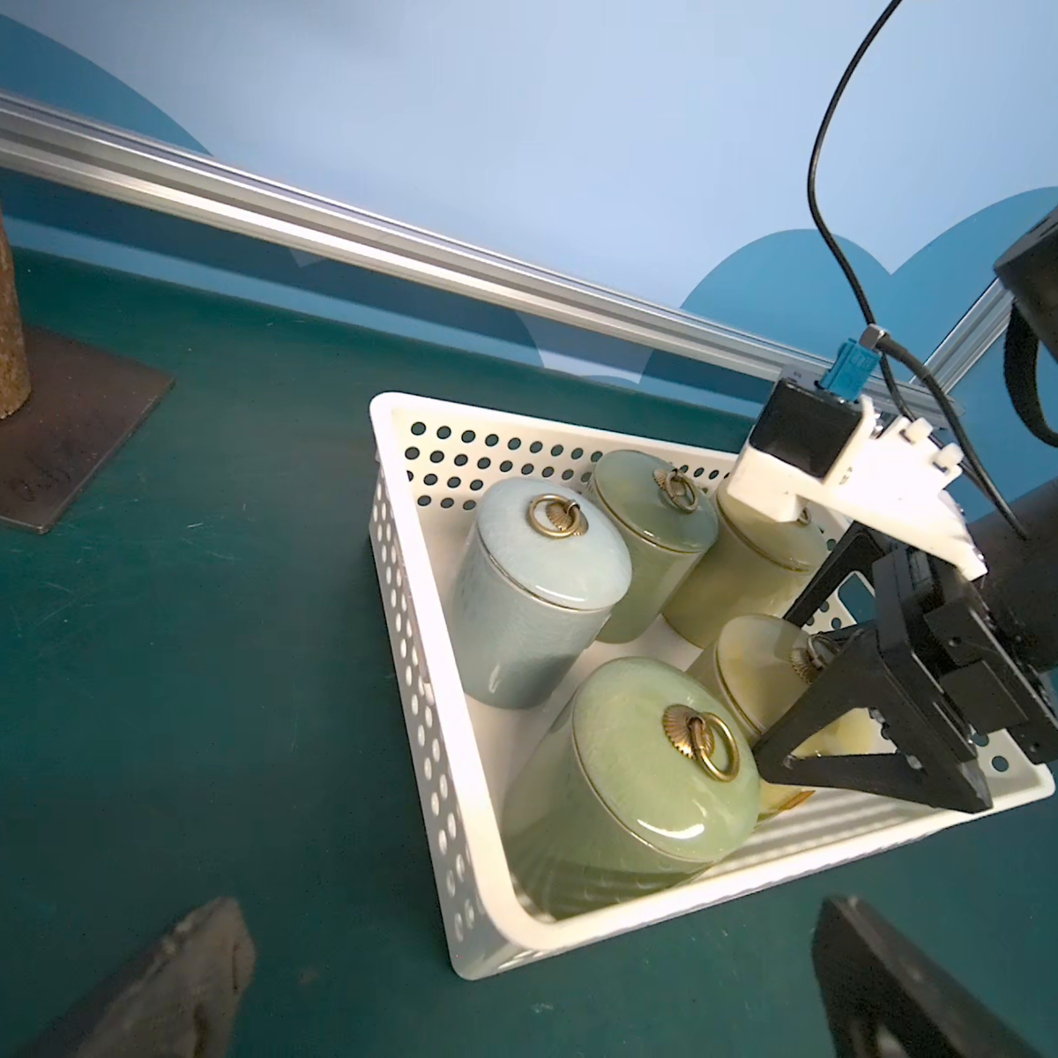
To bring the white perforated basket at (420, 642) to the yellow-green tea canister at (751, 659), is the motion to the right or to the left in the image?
right
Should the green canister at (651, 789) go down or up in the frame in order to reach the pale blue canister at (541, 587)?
up
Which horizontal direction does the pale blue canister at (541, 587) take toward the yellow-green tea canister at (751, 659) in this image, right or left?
right
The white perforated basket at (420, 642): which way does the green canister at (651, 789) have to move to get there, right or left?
left
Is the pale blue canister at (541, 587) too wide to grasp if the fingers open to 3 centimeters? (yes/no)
yes
